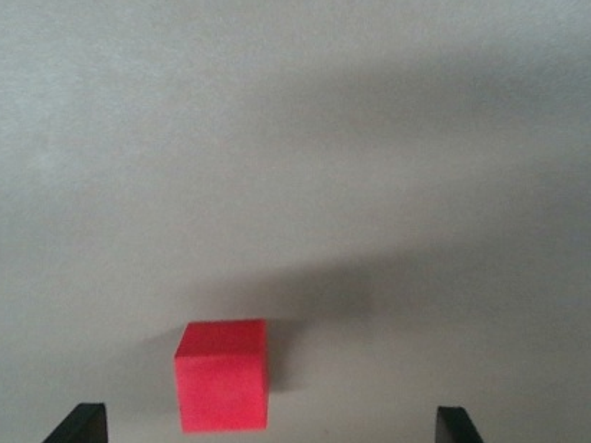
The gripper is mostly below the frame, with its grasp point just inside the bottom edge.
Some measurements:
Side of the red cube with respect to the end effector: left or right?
Left
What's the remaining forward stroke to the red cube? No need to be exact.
4 centimeters
